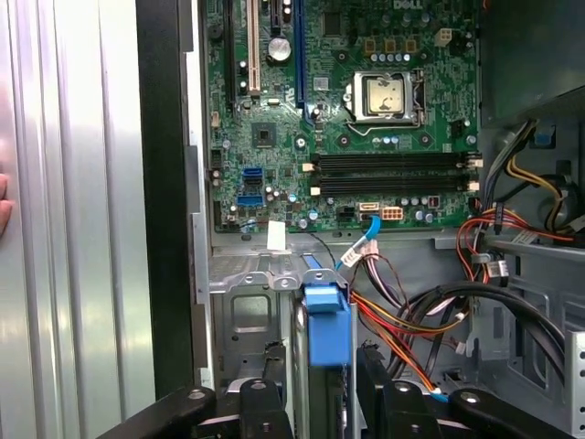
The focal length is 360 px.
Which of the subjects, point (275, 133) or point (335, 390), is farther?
point (275, 133)

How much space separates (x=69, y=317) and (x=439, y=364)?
1.179ft

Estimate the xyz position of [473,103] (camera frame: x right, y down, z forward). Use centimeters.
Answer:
(16.7, -11.1, 33.1)

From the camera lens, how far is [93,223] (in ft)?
1.102

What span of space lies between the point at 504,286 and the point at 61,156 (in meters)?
0.405

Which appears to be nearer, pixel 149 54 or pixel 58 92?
pixel 149 54

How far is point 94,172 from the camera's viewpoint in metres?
0.334

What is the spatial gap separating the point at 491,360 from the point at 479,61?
10.81 inches

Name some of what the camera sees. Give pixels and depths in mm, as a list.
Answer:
- motherboard (366, 110): 321 mm
- disk (328, 321): 188 mm

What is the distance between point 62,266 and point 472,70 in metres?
0.421

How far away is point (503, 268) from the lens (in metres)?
0.294

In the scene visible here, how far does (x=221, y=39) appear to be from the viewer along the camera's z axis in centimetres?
31.4

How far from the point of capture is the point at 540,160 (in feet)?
1.133

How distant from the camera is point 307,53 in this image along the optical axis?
32.1cm

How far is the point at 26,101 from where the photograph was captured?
1.073ft

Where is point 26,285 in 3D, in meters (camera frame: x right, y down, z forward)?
(-0.248, 0.058, 0.334)

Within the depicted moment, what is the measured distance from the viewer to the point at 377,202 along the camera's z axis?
12.82 inches

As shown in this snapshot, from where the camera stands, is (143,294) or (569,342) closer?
(569,342)
